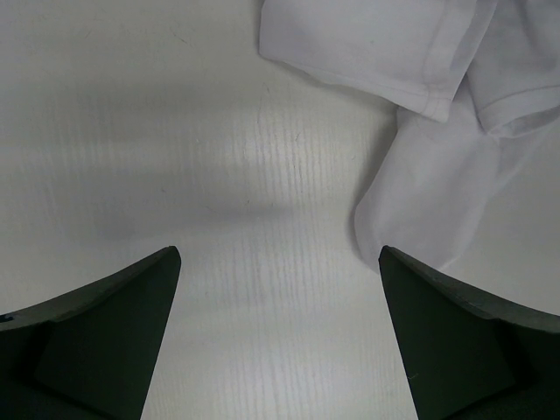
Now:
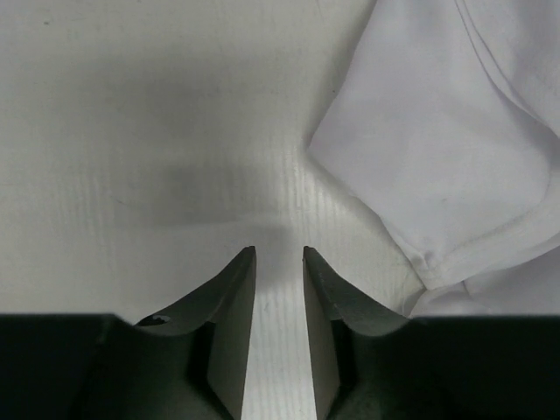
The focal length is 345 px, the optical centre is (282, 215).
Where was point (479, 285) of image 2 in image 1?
[462, 130]
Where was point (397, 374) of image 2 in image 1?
on the gripper
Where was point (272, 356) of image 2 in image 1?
[304, 181]
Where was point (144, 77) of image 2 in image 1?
out of view
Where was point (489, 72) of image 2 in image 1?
out of view
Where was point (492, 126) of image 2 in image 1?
out of view
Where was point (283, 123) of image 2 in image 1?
out of view
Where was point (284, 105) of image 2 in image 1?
out of view
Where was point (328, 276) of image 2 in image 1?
on the gripper
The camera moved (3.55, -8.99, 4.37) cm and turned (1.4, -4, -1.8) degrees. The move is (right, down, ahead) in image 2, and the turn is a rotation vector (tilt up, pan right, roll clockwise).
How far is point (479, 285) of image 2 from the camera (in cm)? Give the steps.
Match in image 1: (462, 130)
Lens distortion: small
Without the rotation = (462, 130) rotated by (-1.4, 4, 1.8) degrees = (495, 142)
Parallax in y = 142 - 285 = -143 px
Pixels from centre = 142 - 215 = -73 px
Depth = (focal length * move down - pixels from centre * move ahead) / parallax = (345 * (-8.99) - (-73) * 4.37) / (-143) = (-3101.55 - (-319.01)) / (-143) = -2782.54 / (-143) = 19.5 cm
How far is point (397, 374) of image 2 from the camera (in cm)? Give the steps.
Match in image 1: it moves with the camera, so can't triangulate
Depth: about 3.8 cm
